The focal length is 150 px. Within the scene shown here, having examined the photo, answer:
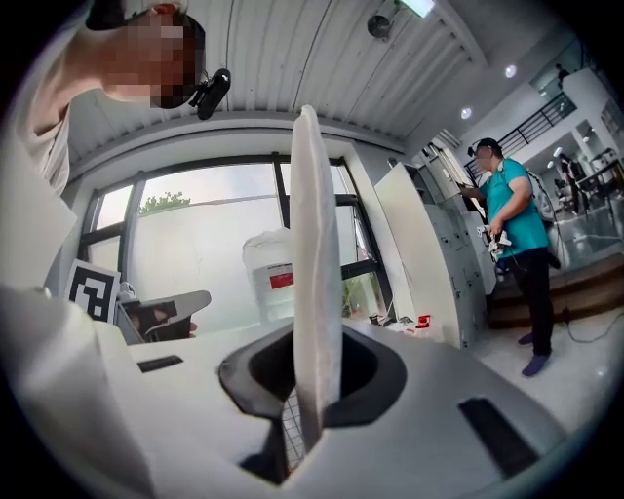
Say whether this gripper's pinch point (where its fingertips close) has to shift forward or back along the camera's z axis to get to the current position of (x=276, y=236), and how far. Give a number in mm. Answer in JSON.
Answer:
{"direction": "forward", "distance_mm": 495}

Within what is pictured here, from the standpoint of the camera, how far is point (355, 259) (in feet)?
4.663

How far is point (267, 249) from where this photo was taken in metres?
0.565

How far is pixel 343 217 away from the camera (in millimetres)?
1478

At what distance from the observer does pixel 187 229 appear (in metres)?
1.016

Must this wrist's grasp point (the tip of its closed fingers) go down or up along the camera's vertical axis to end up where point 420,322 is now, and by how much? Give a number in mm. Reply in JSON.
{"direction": "down", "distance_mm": 505}

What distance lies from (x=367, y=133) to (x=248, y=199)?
1478 millimetres

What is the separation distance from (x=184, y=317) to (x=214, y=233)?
117.1 cm

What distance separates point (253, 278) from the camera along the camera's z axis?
1.728ft

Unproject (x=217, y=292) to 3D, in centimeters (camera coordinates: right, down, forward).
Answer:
(-76.4, 36.6, 100.6)

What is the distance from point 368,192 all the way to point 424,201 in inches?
21.95

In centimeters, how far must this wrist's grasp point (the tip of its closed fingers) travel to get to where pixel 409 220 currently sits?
118.1

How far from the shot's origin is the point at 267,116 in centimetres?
102.2

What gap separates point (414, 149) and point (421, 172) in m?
0.808

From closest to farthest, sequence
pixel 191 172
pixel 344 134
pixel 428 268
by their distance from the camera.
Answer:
pixel 428 268
pixel 191 172
pixel 344 134

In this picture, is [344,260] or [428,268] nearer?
[428,268]

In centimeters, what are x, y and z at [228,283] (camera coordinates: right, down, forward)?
(-68.2, 29.1, 104.6)

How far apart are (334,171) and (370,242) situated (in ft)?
3.033

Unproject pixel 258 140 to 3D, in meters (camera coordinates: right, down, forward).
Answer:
(-0.521, -0.978, 1.143)

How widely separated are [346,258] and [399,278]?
0.515 m

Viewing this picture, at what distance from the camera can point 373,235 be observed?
1406mm

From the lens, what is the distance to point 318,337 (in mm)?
65

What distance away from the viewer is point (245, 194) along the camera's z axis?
1.222 m

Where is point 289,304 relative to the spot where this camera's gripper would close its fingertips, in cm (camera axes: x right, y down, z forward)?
(-9.6, 17.7, 44.5)

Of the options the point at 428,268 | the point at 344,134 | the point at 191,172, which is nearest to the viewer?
the point at 428,268

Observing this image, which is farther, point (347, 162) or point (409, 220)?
point (347, 162)

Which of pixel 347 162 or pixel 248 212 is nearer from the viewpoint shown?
pixel 248 212
